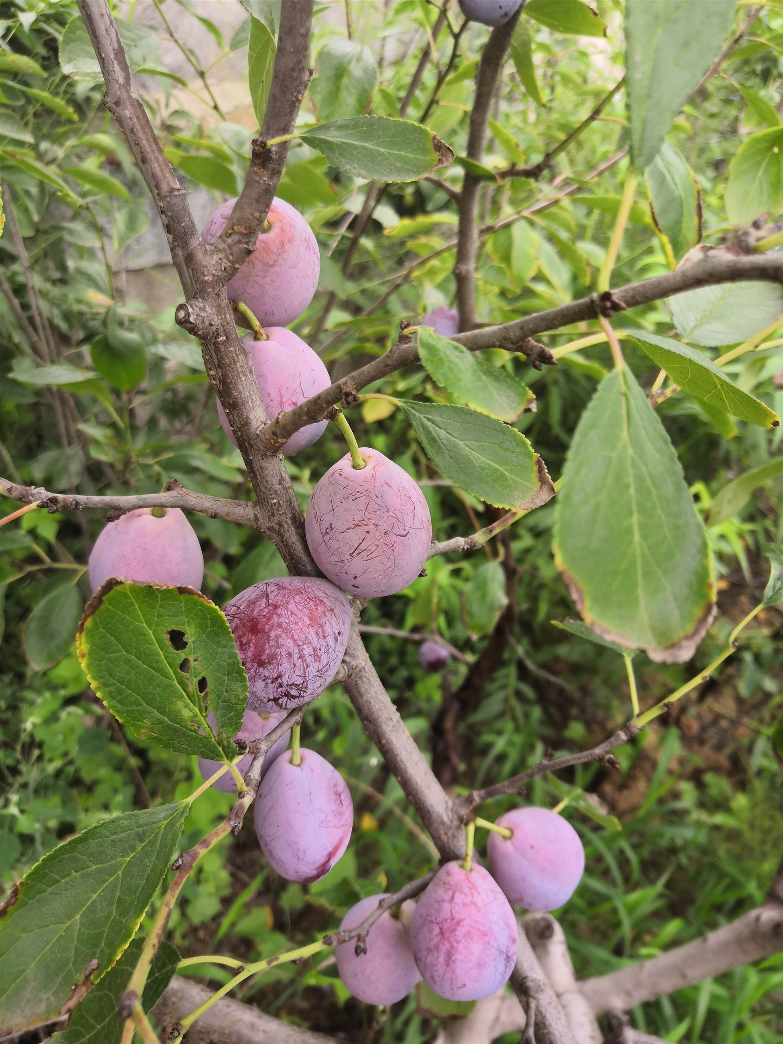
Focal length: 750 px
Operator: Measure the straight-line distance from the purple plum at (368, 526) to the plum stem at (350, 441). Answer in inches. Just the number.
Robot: 1.1
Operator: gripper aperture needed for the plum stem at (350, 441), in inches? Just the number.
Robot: 0.1
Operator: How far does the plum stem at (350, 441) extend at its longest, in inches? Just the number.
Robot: 0.7
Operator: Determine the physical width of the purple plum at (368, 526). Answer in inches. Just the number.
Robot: 1.6
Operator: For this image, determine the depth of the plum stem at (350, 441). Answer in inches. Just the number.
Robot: 9.1
